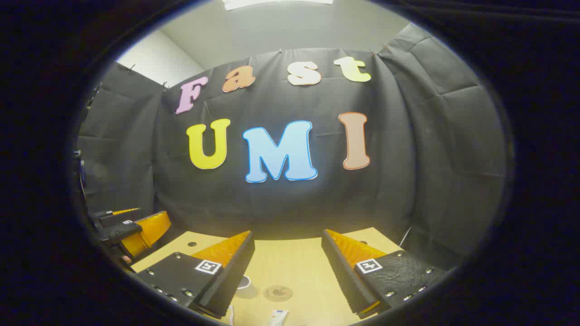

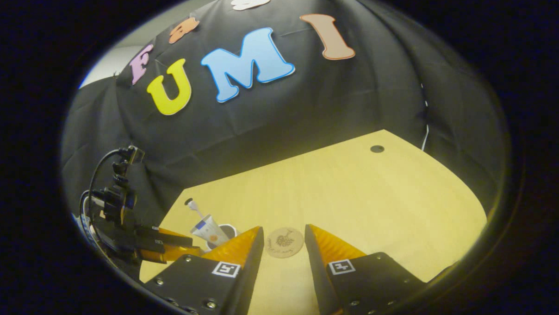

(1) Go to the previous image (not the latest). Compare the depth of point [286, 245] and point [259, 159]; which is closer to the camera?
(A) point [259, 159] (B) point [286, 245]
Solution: B
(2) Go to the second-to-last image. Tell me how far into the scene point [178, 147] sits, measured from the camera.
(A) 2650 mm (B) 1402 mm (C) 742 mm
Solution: C
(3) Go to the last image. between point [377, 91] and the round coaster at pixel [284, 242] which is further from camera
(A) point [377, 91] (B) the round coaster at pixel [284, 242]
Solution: A
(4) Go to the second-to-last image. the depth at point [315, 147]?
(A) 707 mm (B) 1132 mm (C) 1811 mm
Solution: A
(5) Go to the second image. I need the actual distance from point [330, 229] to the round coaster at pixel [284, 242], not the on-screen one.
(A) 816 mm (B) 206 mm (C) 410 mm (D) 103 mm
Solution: D
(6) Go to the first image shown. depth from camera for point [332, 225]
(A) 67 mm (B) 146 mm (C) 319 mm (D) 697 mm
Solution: D
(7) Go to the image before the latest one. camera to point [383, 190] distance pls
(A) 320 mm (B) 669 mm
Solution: B
